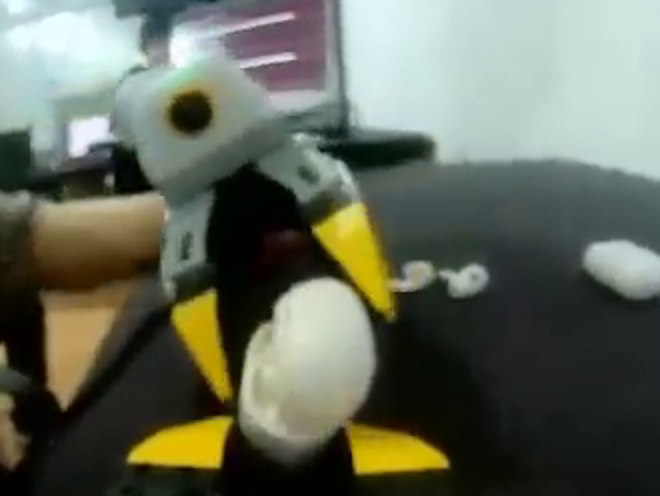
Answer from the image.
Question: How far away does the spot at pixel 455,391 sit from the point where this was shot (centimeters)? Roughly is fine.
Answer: 15 cm.

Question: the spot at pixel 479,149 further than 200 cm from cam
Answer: No.

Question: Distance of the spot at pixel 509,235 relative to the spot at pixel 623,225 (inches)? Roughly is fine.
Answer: 5 in.

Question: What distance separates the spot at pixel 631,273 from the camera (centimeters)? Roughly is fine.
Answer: 20 cm.

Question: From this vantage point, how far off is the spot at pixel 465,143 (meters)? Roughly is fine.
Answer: 1.16 m.

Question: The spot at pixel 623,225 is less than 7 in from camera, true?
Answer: No.

